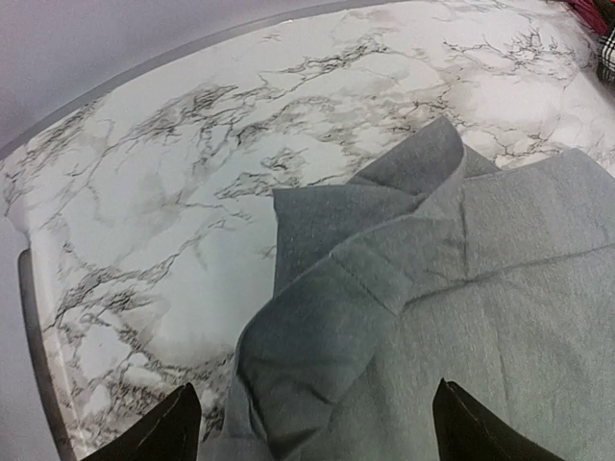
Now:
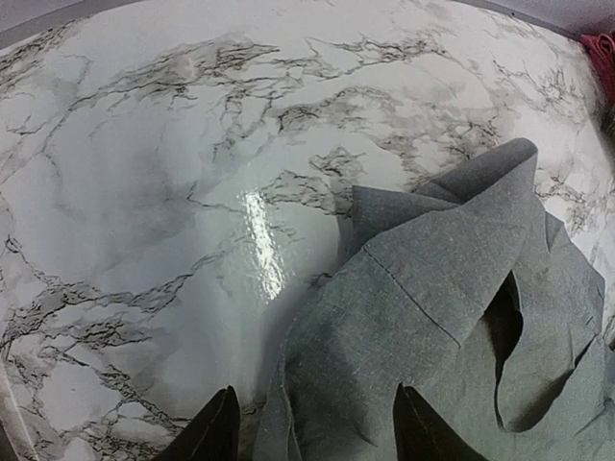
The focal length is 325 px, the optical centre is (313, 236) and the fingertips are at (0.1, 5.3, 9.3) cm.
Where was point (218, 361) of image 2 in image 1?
[197, 317]
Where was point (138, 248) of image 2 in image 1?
[145, 239]
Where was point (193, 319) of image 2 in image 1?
[180, 286]
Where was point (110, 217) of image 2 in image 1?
[127, 222]
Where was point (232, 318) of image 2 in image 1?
[206, 283]
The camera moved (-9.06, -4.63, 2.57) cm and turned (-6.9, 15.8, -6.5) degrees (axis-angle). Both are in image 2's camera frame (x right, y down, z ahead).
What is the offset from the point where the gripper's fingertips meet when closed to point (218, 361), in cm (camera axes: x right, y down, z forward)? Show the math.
Match in image 1: (197, 317)
Lens distortion: noticeable, but triangulation still works here
Without the rotation = (197, 317) rotated by (6.9, -15.8, 6.5) degrees = (78, 265)
Disparity in x = 78 - 218 = -140 px
Pixels from centre = 78 - 313 = -235 px
Depth = (focal length · move right - pixels from centre · move ahead) / disparity = (325 · (-9.06) - (-235) · 2.57) / (-140) = (-2944.5 - (-603.95)) / (-140) = -2340.55 / (-140) = 16.7 cm
Right of the camera ≈ -5.3 cm
Down from the camera ≈ 7.0 cm
Offset = (right, down, depth) - fingertips = (-5.3, 7.0, 16.7) - (0.1, 5.3, 9.3) = (-5.4, 1.7, 7.4) cm
If I closed now, would that point be between the fingertips? no
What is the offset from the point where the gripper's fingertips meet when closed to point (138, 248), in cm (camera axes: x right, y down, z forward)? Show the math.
Match in image 1: (145, 239)
Lens distortion: too large to triangulate
Depth ≈ 15.4 cm
Right of the camera ≈ -9.2 cm
Down from the camera ≈ 0.6 cm
Offset = (right, down, depth) - fingertips = (-9.2, 0.6, 15.4) - (0.1, 5.3, 9.3) = (-9.3, -4.7, 6.1) cm
If I closed now, would that point be between the fingertips? no
